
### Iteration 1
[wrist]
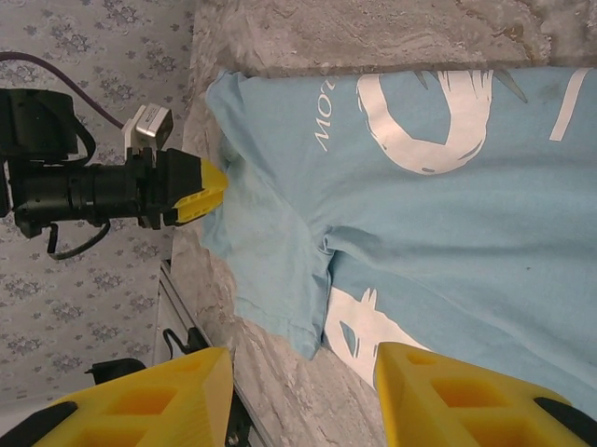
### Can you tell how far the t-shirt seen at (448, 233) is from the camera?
About 20 cm.

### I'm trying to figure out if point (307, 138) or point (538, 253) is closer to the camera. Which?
That would be point (538, 253).

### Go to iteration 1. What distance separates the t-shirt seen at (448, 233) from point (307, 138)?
About 14 cm, straight-line.

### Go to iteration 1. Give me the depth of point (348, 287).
I'd say 28 cm.


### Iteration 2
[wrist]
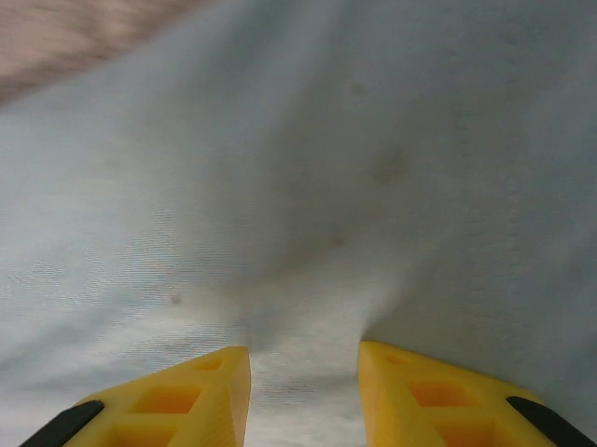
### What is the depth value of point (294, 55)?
It's about 7 cm away.

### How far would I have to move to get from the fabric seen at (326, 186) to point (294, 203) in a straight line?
Looks like 1 cm.

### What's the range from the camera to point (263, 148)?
8 cm, roughly.


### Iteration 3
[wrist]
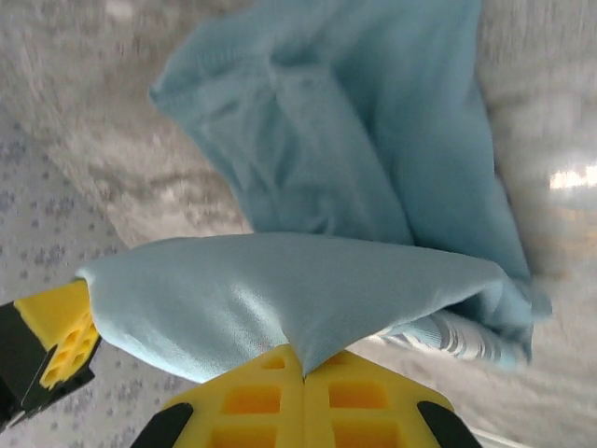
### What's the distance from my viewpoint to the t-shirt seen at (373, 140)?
20 cm.

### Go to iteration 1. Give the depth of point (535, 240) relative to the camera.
Looks like 17 cm.

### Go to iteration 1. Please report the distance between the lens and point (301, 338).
32 cm, roughly.

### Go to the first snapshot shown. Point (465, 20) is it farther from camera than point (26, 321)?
no

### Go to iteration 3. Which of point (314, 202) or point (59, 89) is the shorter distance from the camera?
Pretty sure it's point (314, 202).

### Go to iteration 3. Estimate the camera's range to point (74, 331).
It's 21 cm away.

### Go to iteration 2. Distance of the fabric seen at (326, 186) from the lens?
Estimated at 8 cm.

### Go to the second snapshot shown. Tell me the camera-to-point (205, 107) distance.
About 8 cm from the camera.

